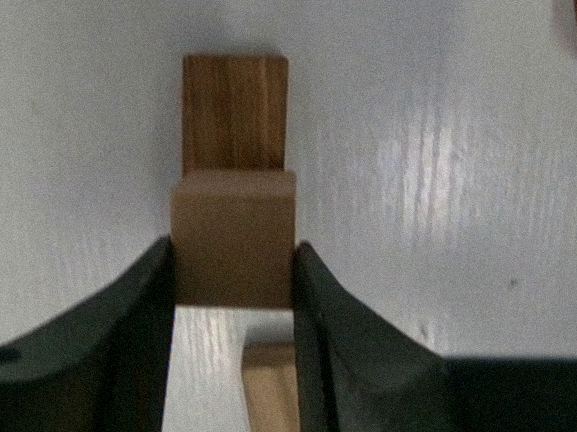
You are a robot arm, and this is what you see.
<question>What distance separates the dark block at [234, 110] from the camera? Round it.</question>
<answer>~16 centimeters.</answer>
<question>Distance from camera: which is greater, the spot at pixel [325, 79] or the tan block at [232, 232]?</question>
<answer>The spot at pixel [325, 79].</answer>
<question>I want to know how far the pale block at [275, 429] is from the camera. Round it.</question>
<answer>~19 centimeters.</answer>
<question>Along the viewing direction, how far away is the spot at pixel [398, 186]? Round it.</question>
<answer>~18 centimeters.</answer>
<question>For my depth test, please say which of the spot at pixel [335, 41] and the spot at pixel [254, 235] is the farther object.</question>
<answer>The spot at pixel [335, 41].</answer>
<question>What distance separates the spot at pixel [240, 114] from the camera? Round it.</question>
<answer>~16 centimeters.</answer>
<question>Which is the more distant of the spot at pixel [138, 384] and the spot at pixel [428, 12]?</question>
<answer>The spot at pixel [428, 12].</answer>
